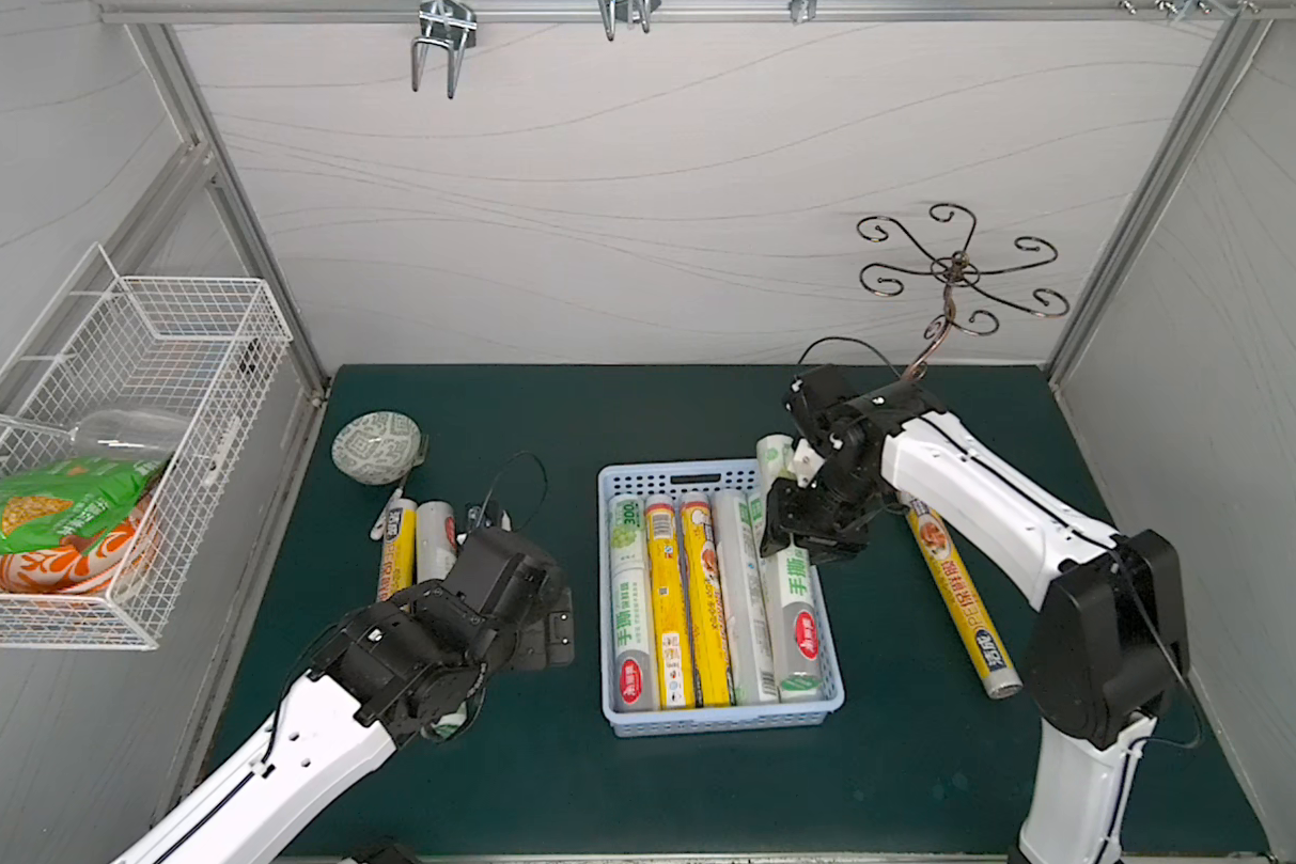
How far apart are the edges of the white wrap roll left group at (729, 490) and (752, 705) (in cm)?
28.3
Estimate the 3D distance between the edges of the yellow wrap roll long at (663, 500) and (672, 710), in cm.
27.6
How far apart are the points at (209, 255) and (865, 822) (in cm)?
102.7
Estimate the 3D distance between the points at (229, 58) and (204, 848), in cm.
83.0
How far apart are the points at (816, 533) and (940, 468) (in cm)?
20.6
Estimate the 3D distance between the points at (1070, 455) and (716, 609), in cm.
60.8
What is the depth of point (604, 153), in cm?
97.1
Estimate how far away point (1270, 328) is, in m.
0.850
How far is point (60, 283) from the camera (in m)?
0.696
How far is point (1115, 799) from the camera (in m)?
0.591
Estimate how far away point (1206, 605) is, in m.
0.767
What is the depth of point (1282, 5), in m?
0.806
